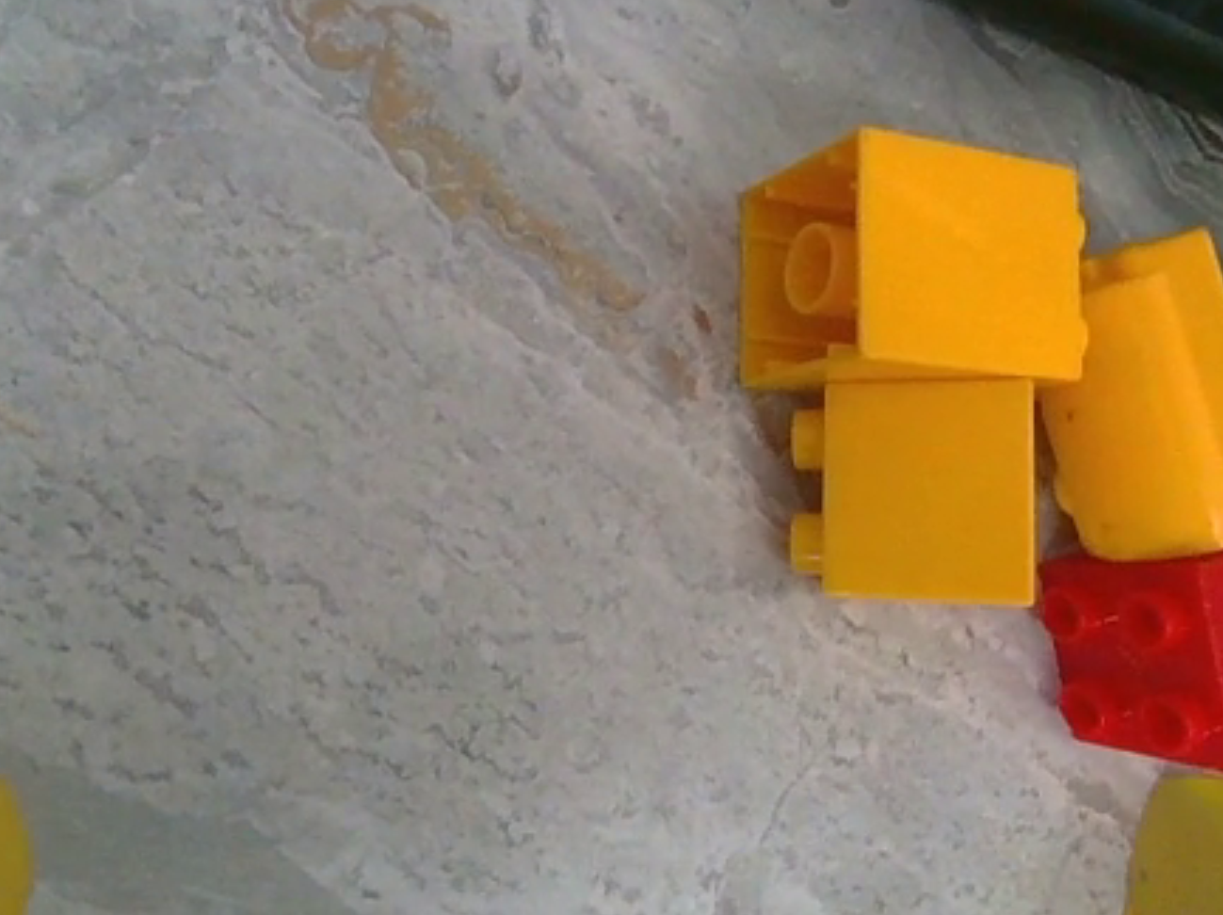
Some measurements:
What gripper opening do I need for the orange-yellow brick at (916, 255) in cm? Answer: 3.3 cm
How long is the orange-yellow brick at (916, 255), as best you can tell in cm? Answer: 4.8 cm
